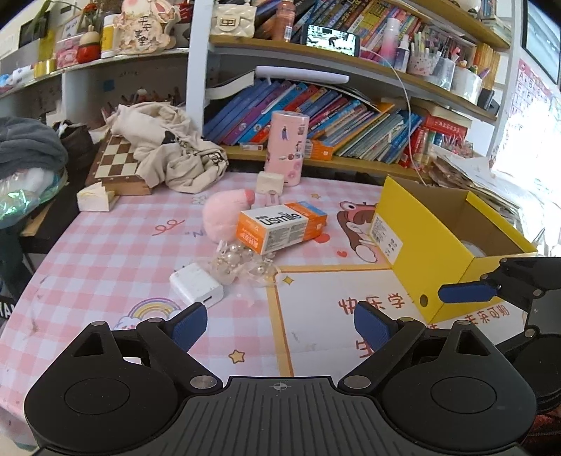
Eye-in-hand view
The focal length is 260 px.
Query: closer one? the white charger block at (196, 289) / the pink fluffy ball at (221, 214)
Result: white charger block
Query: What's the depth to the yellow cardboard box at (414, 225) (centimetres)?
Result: 34.5
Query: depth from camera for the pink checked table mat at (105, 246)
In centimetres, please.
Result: 34.9
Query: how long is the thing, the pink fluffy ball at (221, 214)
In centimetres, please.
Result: 8.0
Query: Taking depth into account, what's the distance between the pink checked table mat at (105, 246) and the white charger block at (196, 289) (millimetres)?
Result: 203
